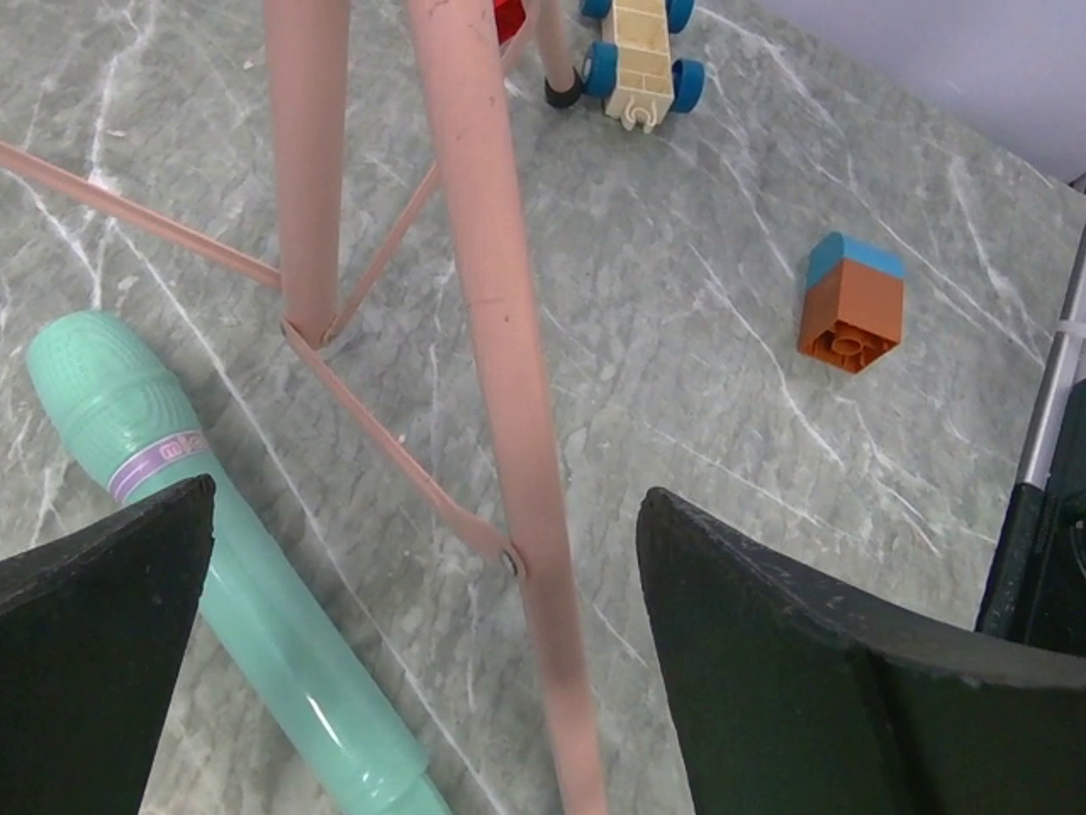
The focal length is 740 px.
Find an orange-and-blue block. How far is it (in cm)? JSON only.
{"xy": [852, 306], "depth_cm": 33.7}
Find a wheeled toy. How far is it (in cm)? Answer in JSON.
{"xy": [638, 41], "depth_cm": 39.9}
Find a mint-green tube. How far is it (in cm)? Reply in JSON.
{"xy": [229, 595], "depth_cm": 24.4}
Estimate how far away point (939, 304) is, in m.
0.390
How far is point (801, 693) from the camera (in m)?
0.079
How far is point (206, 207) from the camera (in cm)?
33.7
